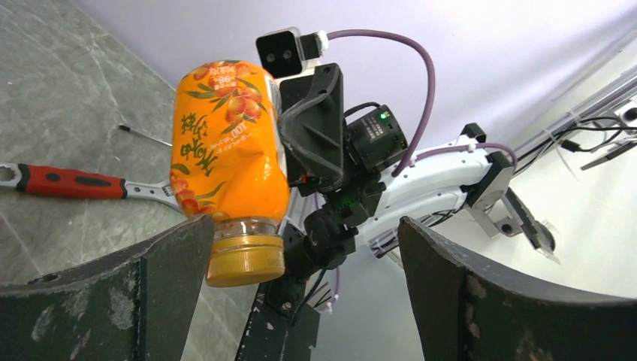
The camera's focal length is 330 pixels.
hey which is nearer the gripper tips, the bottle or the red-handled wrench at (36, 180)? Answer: bottle
